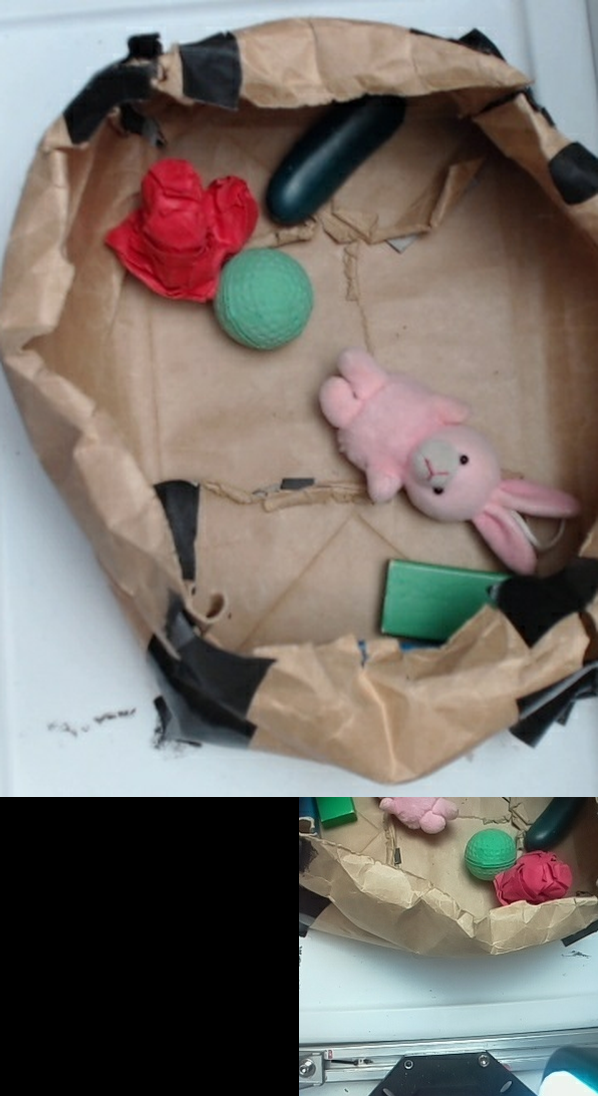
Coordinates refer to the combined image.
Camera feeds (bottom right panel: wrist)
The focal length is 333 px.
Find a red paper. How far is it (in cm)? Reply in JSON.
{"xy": [532, 877], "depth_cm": 25.2}
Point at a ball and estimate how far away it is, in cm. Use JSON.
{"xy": [490, 853], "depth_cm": 26.1}
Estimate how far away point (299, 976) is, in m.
0.283
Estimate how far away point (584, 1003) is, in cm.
28.0
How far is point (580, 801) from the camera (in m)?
0.267
